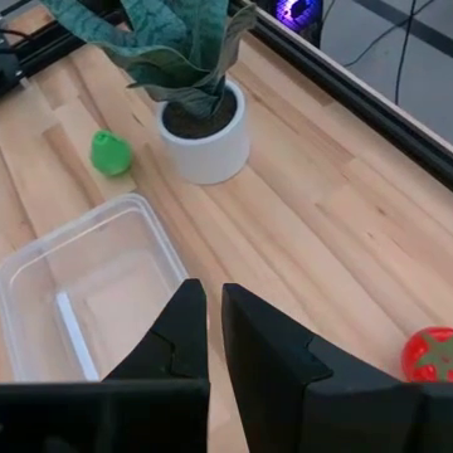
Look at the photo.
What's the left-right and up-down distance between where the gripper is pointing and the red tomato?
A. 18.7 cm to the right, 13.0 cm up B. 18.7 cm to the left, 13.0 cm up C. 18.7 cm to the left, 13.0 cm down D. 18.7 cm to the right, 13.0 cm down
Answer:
D.
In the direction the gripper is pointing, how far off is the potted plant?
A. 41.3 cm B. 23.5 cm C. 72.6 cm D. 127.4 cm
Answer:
B.
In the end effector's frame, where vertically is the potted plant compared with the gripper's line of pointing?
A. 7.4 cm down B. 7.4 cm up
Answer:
B.
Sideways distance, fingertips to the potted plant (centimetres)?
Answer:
0.6 cm to the left
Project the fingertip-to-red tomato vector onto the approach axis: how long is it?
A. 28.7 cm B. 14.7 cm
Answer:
B.
